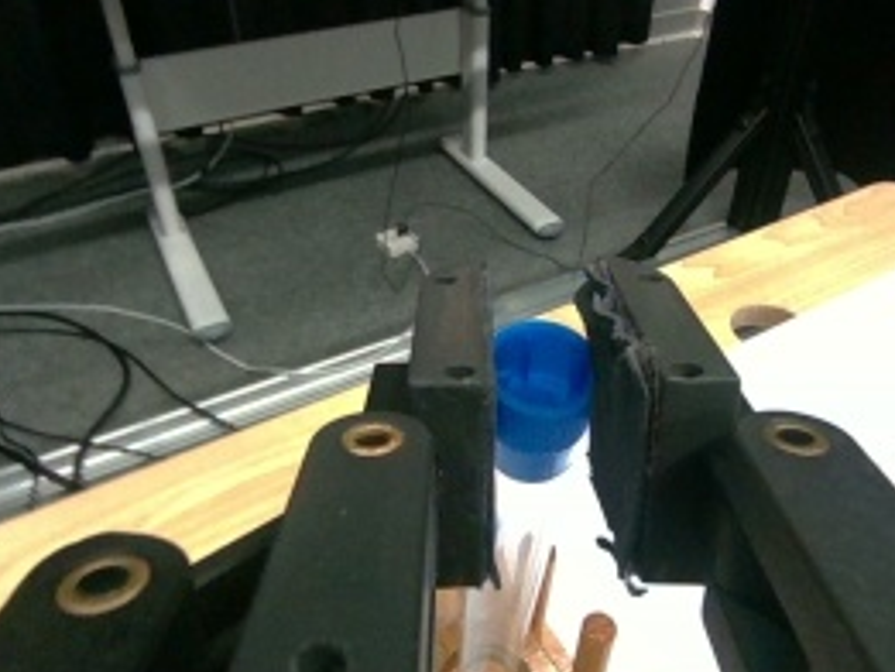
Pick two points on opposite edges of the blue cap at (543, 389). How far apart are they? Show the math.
Physical size ~ 1.9 cm
Edge pixels: (543, 324), (543, 478)
Size in pixels = 478 - 324 = 154 px
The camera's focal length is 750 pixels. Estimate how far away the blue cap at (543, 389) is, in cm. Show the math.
Depth = focal length * physical size / size in pixels = 750 * 1.9 / 154 = 9.3 cm
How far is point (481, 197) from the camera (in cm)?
179.2
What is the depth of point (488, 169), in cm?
182.3
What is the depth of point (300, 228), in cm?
167.8
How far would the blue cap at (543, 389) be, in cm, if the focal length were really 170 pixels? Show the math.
Depth = focal length * physical size / size in pixels = 170 * 1.9 / 154 = 2.1 cm
